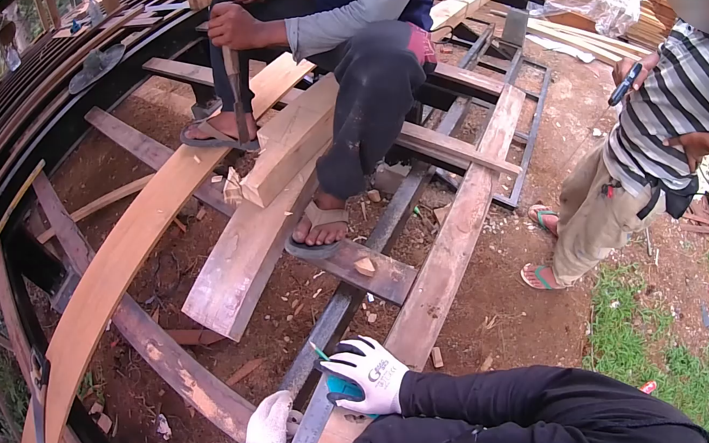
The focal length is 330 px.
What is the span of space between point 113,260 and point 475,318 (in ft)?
4.580

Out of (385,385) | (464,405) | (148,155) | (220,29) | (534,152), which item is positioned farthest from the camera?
(534,152)

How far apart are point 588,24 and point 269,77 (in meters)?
4.722

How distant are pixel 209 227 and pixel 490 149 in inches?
60.72

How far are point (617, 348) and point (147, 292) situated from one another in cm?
255.9

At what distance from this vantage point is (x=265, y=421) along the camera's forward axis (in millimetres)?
452

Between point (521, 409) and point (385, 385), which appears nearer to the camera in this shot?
point (521, 409)

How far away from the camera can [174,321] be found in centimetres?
151.5

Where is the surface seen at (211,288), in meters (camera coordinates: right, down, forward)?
(-0.292, 0.134, 0.617)

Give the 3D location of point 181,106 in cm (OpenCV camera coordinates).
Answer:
(-169.4, -106.5, 273.2)

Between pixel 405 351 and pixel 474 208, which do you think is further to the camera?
pixel 474 208

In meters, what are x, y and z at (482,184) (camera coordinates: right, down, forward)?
(0.340, -0.099, 0.838)

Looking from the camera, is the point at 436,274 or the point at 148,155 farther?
the point at 148,155

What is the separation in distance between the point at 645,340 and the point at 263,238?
1868 millimetres

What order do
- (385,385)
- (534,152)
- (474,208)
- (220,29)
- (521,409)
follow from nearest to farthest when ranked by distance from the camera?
(521,409), (385,385), (220,29), (474,208), (534,152)

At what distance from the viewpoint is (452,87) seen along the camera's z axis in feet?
4.058

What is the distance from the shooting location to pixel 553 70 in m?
2.494

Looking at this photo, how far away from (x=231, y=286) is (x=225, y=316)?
0.061 meters

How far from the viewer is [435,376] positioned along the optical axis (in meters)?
0.448

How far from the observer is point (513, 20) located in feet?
7.651

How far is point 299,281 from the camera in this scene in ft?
5.085

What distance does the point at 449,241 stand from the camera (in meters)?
0.738

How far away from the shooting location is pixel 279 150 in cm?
71.5
